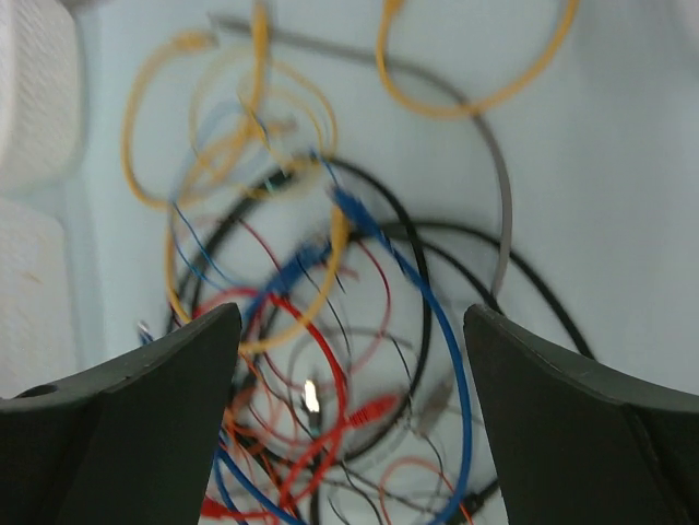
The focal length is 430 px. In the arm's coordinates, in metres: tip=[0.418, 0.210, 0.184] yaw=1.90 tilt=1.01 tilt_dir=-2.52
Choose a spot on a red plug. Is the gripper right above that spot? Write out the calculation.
Red plug: at (379, 407)
Spot straight below the gripper: (453, 301)
Offset right in the image ≈ -0.052 m
Offset up in the image ≈ -0.076 m
Image right, in the arm's axes = (cos(yaw), sin(yaw)) = (cos(1.90), sin(1.90)) = (-0.323, 0.946)
Image up, in the arm's axes = (-sin(yaw), cos(yaw)) = (-0.946, -0.323)
Move = offset right × image right + offset up × image up = -0.052 × (-0.323, 0.946) + (-0.076) × (-0.946, -0.323) = (0.089, -0.025) m
Target = tip + move = (0.418, 0.210) + (0.089, -0.025) = (0.507, 0.185) m
Length of the move = √(0.089² + (-0.025)²) = 0.092 m
Lined up (within 0.02 m)? 0.092 ≥ 0.02, so no
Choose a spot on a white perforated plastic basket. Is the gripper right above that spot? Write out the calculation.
White perforated plastic basket: at (39, 73)
Spot straight below the gripper: (453, 301)
Offset right in the image ≈ -0.364 m
Offset up in the image ≈ 0.211 m
Image right, in the arm's axes = (cos(yaw), sin(yaw)) = (cos(1.90), sin(1.90)) = (-0.323, 0.946)
Image up, in the arm's axes = (-sin(yaw), cos(yaw)) = (-0.946, -0.323)
Move = offset right × image right + offset up × image up = -0.364 × (-0.323, 0.946) + 0.211 × (-0.946, -0.323) = (-0.082, -0.412) m
Target = tip + move = (0.418, 0.210) + (-0.082, -0.412) = (0.336, -0.202) m
Length of the move = √((-0.082)² + (-0.412)²) = 0.420 m
Lined up (within 0.02 m)? 0.420 ≥ 0.02, so no
